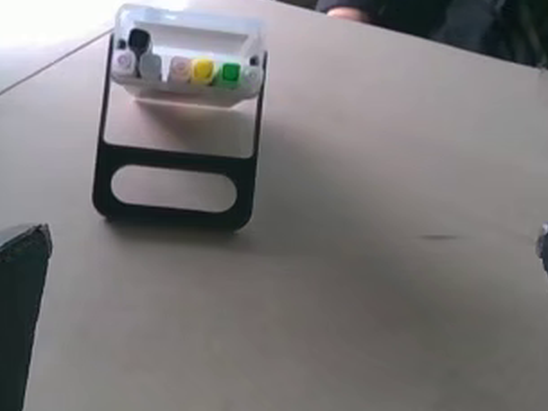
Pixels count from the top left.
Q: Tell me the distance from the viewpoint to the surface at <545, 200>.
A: roughly 0.411 meters
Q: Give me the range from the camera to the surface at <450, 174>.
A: roughly 0.422 meters
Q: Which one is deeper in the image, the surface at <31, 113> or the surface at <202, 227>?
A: the surface at <31, 113>
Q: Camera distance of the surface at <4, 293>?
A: roughly 0.082 meters
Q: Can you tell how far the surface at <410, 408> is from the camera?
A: roughly 0.271 meters
